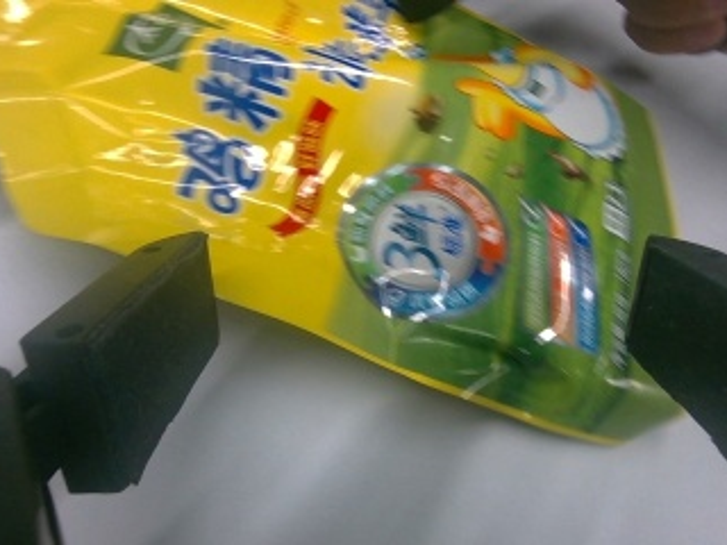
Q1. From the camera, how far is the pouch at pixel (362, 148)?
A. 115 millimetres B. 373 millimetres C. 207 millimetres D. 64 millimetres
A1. A

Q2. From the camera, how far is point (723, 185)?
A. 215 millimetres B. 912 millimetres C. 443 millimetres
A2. A

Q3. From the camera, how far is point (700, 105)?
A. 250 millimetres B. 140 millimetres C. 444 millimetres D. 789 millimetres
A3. A

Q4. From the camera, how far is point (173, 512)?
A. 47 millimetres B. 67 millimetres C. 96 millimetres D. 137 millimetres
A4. C

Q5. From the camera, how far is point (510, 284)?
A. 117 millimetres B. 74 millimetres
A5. A

